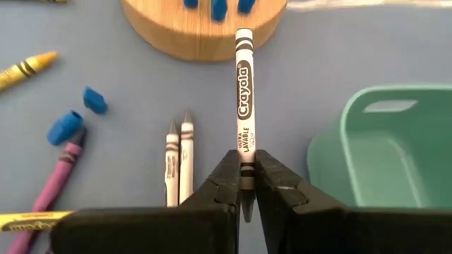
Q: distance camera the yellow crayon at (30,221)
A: Approximately 0.127 m
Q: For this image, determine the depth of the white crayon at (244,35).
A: Approximately 0.108 m
